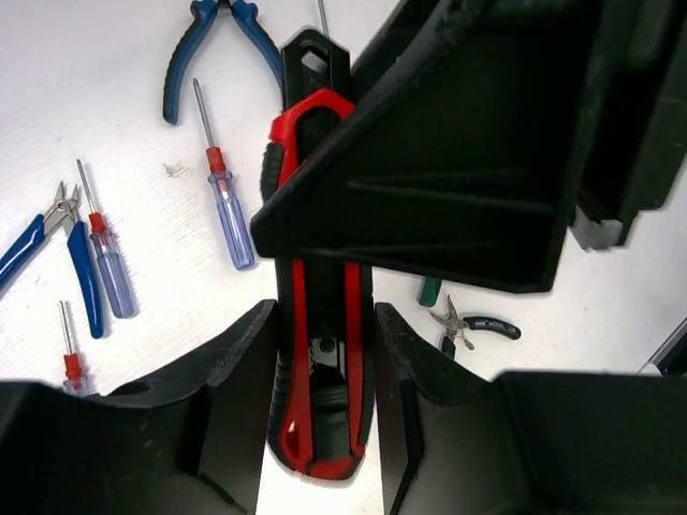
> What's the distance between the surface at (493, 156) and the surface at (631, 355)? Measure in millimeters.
459
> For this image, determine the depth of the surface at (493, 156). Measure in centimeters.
9.2
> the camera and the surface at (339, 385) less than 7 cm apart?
No
